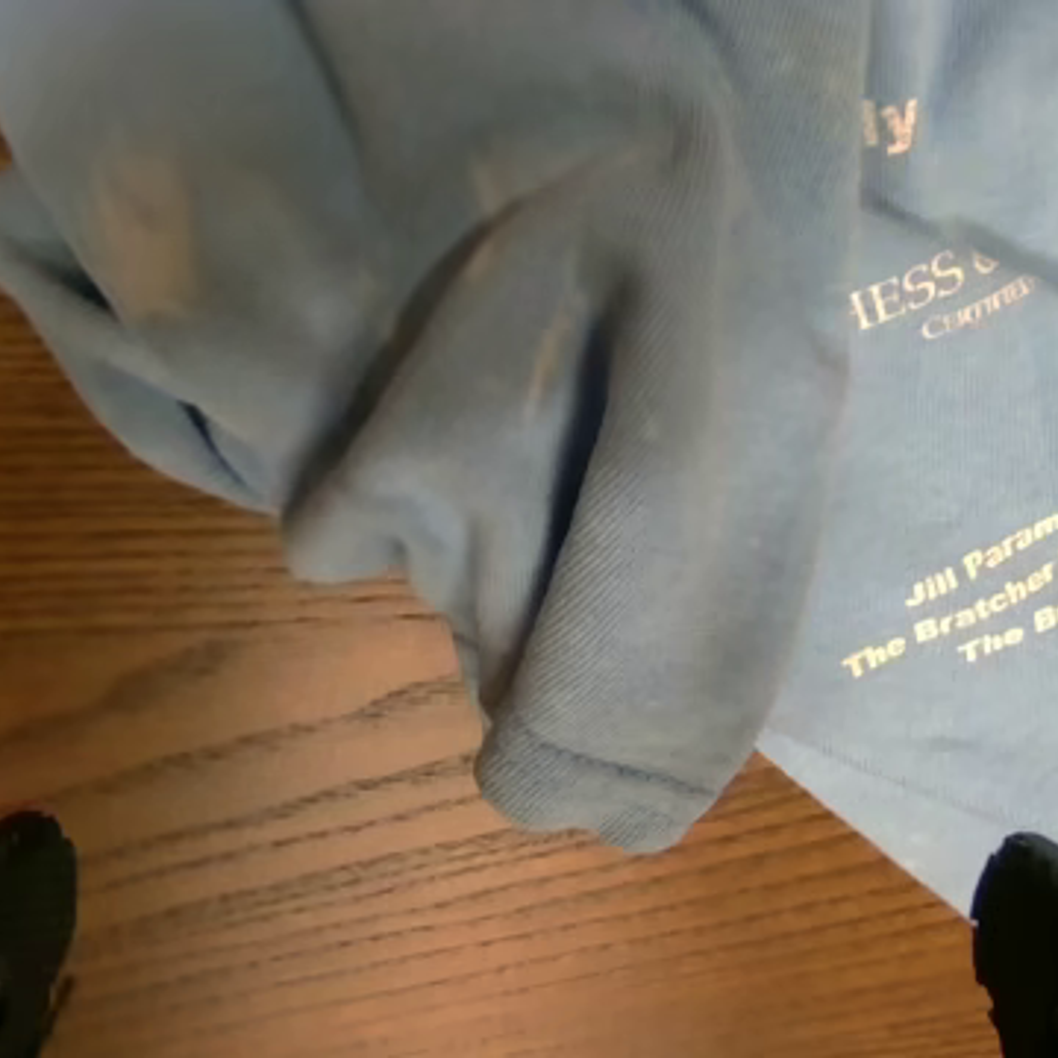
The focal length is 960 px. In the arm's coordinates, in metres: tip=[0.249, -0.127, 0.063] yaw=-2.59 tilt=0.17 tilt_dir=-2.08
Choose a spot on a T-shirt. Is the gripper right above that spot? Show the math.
T-shirt: pixel (853, 351)
Where the gripper would land: (483, 673)
Error right in the image ≈ 0.061 m
Error up in the image ≈ 0.039 m
Image right, in the arm's axes = (cos(yaw), sin(yaw)) = (cos(-2.59), sin(-2.59)) = (-0.852, -0.524)
Image up, in the arm's axes = (-sin(yaw), cos(yaw)) = (0.524, -0.852)
Move = error right × image right + error up × image up = 0.061 × (-0.852, -0.524) + 0.039 × (0.524, -0.852) = (-0.032, -0.065) m
Goal = tip + move = (0.249, -0.127) + (-0.032, -0.065) = (0.217, -0.192) m
Length of the move = √((-0.032)² + (-0.065)²) = 0.072 m
Lined up (within 0.02 m)? 0.072 ≥ 0.02, so no
